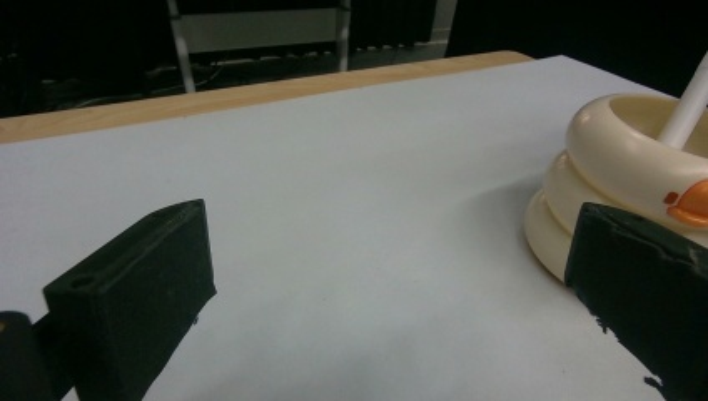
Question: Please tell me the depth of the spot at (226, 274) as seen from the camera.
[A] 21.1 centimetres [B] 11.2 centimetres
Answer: A

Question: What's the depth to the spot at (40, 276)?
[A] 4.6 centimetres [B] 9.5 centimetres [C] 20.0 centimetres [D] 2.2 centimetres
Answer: C

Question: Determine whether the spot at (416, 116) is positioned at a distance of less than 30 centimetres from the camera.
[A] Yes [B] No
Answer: B

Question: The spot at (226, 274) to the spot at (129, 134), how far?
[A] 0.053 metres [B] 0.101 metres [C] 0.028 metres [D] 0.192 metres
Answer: D

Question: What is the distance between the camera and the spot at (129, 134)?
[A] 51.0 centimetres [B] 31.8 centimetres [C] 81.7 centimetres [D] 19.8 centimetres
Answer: B

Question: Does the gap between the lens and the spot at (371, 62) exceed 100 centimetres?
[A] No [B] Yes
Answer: B

